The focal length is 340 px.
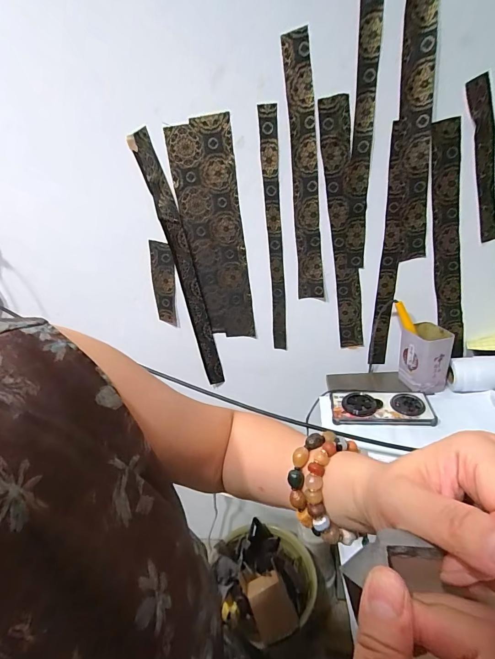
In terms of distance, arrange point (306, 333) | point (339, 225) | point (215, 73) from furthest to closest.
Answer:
point (306, 333) > point (339, 225) > point (215, 73)

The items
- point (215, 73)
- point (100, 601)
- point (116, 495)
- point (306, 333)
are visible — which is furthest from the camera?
point (306, 333)

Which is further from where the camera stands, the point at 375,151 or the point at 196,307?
the point at 196,307

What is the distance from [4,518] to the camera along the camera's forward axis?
16.0cm

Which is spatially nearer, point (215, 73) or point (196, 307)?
point (215, 73)

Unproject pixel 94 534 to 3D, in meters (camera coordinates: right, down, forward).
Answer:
(-0.089, 0.118, 0.194)

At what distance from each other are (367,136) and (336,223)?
140 millimetres

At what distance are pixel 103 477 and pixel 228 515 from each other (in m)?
0.879

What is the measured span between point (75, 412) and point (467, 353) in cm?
67.9

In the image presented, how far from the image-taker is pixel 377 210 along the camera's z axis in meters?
0.584

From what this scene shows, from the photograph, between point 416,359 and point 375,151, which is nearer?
point 375,151

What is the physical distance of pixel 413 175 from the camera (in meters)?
0.555

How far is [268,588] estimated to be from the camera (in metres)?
0.699

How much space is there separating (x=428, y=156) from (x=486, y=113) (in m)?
0.093

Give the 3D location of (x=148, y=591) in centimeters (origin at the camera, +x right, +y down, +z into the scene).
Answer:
(-6.0, 16.0, 20.5)

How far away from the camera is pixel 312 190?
1.925 feet

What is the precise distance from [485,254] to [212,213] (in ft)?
1.626

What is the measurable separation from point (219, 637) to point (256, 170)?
610 millimetres

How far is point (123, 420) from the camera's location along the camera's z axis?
0.239 metres

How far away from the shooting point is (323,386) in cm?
73.0

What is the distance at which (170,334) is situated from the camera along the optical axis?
0.744 meters

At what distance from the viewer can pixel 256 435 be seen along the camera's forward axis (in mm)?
346

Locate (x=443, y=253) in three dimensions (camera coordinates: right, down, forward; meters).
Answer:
(0.352, -0.137, 0.606)
